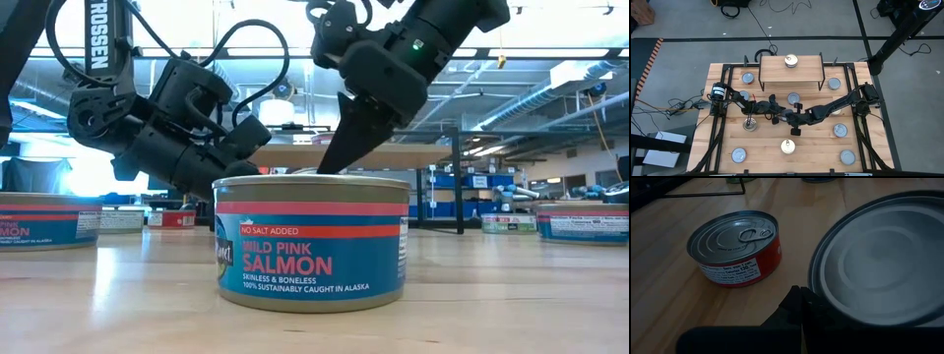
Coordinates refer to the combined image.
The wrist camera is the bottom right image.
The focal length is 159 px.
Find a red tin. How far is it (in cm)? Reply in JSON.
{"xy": [737, 246], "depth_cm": 13.9}
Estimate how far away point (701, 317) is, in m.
0.123
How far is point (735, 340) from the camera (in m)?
0.036
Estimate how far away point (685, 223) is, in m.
0.244
